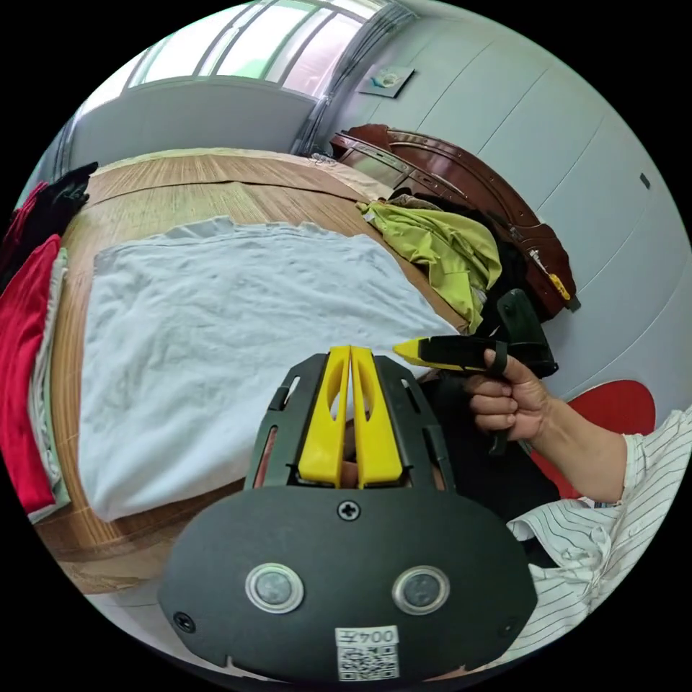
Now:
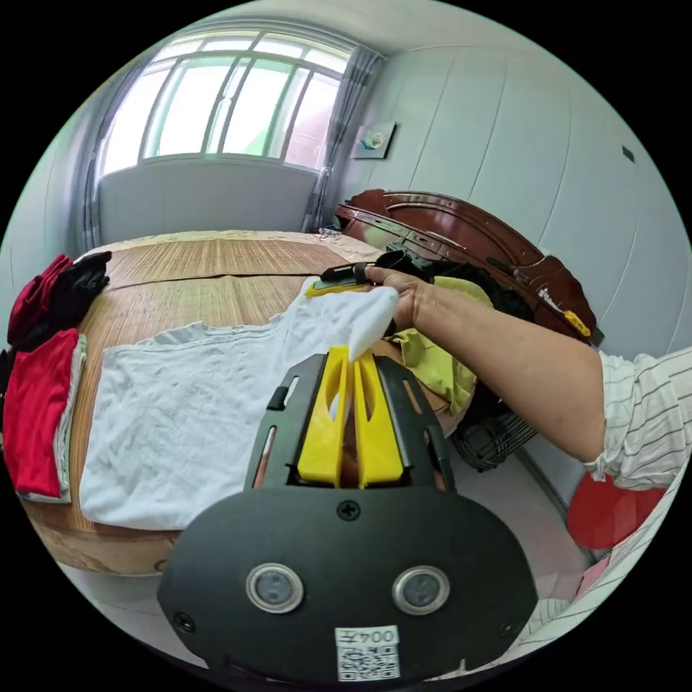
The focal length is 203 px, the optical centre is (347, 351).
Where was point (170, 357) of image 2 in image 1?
[195, 250]
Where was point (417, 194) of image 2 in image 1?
[423, 137]
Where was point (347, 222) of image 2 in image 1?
[343, 151]
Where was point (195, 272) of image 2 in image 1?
[196, 178]
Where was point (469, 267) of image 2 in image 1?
[478, 214]
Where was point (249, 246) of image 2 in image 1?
[245, 161]
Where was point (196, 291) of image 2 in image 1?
[204, 194]
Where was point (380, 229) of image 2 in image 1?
[379, 162]
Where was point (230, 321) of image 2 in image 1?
[257, 219]
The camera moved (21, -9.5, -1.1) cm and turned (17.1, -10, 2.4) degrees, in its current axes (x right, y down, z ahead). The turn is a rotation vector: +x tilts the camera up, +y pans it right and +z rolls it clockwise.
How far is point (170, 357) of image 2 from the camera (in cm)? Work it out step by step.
In image 1: (195, 250)
Lens distortion: too large to triangulate
Depth by eye ~ 39.7 cm
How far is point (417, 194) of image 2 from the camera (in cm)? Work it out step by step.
In image 1: (423, 137)
Lens distortion: too large to triangulate
Depth by eye ~ 163.4 cm
